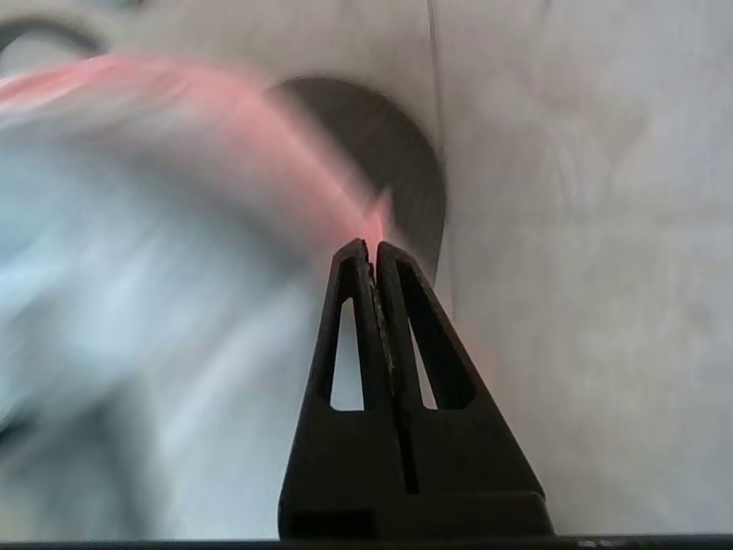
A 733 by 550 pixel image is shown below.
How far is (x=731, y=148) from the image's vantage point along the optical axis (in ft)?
1.047

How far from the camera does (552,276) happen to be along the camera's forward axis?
1.329 feet

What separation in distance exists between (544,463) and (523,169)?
31.8 centimetres

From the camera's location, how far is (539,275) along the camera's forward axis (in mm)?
408

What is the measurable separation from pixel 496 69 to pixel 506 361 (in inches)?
10.10

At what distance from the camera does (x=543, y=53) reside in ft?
1.059

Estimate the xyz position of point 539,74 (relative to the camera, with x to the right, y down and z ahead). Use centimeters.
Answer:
(11.3, -13.2, 33.0)

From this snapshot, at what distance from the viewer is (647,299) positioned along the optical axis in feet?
1.276

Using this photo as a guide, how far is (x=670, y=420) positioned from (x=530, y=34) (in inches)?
13.51

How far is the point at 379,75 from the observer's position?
36.1 centimetres

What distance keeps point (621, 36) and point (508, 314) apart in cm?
22.4

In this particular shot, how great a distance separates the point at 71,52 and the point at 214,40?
6.56 inches

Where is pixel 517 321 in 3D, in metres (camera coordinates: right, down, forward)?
(0.131, 0.041, 0.439)

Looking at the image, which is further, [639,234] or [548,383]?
[548,383]

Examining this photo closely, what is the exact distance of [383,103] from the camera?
37.4cm

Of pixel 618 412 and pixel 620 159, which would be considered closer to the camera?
pixel 620 159

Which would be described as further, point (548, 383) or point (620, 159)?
point (548, 383)

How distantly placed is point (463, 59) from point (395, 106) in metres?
0.057

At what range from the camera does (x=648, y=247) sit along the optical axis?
0.368 metres

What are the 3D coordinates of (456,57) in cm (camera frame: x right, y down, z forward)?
(6.0, -14.8, 33.9)

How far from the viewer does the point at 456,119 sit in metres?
0.362
